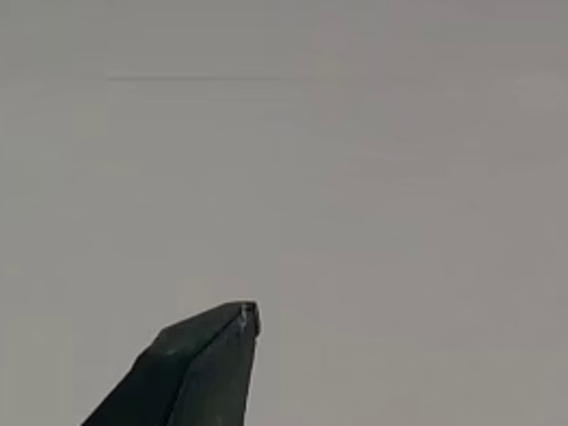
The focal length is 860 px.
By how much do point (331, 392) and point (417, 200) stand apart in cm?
11.4

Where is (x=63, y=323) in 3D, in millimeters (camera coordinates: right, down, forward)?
(-72, 37, 296)

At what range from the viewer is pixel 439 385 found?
252 millimetres

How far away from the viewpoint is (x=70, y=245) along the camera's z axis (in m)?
0.337

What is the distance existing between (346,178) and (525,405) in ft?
0.486

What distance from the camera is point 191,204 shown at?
1.167ft

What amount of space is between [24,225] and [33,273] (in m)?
0.035

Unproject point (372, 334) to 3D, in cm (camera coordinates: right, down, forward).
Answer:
(2.9, 4.0, 27.6)

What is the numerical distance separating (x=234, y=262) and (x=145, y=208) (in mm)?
57

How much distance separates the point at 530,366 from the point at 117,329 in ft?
0.442

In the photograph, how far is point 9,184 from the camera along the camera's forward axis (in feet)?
1.254

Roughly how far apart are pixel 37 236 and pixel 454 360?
0.173 meters

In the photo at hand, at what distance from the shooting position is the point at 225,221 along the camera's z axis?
0.342 meters

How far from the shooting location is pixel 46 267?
32.5 centimetres

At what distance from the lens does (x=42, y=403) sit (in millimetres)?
264

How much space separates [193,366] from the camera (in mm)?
99

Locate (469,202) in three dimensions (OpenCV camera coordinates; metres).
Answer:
(0.076, -0.004, 0.341)

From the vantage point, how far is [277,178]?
14.48 inches
